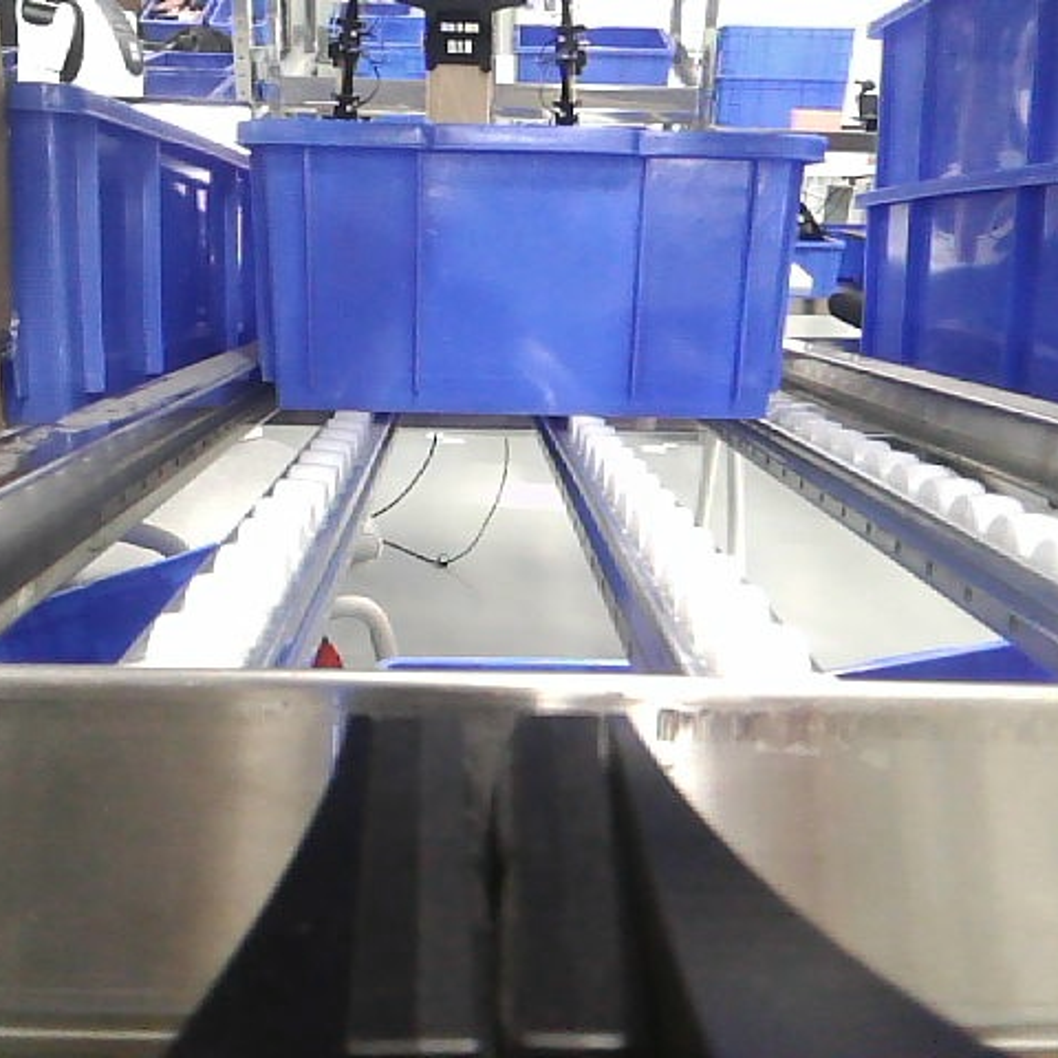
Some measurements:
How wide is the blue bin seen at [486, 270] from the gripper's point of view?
17.3cm
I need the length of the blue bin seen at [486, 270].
32.6cm
